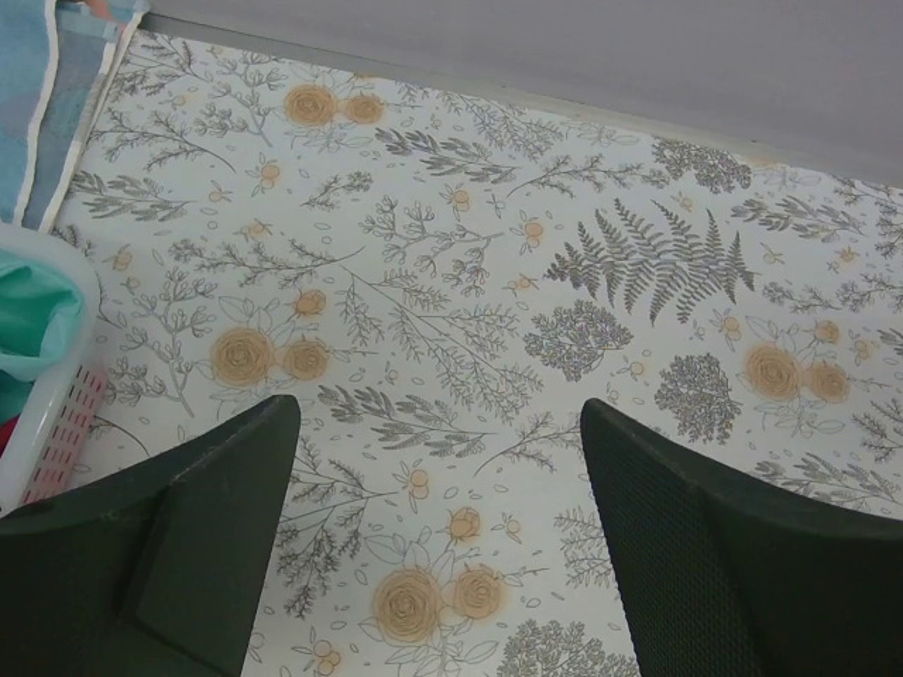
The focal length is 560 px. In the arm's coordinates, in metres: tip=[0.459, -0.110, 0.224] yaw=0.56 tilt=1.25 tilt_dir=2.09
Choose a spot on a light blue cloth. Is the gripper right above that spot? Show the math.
Light blue cloth: pixel (43, 85)
Spot straight below the gripper: (398, 491)
Error right in the picture ~ -0.262 m
Error up in the picture ~ 0.269 m
Picture right, in the arm's axes = (cos(yaw), sin(yaw)) = (cos(0.56), sin(0.56)) = (0.847, 0.531)
Picture up, in the arm's axes = (-sin(yaw), cos(yaw)) = (-0.531, 0.847)
Move = error right * picture right + error up * picture up = -0.262 * (0.847, 0.531) + 0.269 * (-0.531, 0.847) = (-0.365, 0.089) m
Target = tip + move = (0.459, -0.110) + (-0.365, 0.089) = (0.094, -0.021) m
Length of the move = sqrt((-0.365)**2 + 0.089**2) = 0.376 m
Lined up (within 0.02 m)? 0.376 >= 0.02, so no
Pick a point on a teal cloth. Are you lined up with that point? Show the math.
Teal cloth: pixel (28, 325)
Spot straight below the gripper: (398, 491)
Error right in the picture ~ -0.171 m
Error up in the picture ~ 0.057 m
Picture right, in the arm's axes = (cos(yaw), sin(yaw)) = (cos(0.56), sin(0.56)) = (0.847, 0.531)
Picture up, in the arm's axes = (-sin(yaw), cos(yaw)) = (-0.531, 0.847)
Move = error right * picture right + error up * picture up = -0.171 * (0.847, 0.531) + 0.057 * (-0.531, 0.847) = (-0.175, -0.043) m
Target = tip + move = (0.459, -0.110) + (-0.175, -0.043) = (0.284, -0.153) m
Length of the move = sqrt((-0.175)**2 + (-0.043)**2) = 0.180 m
Lined up (within 0.02 m)? 0.180 >= 0.02, so no
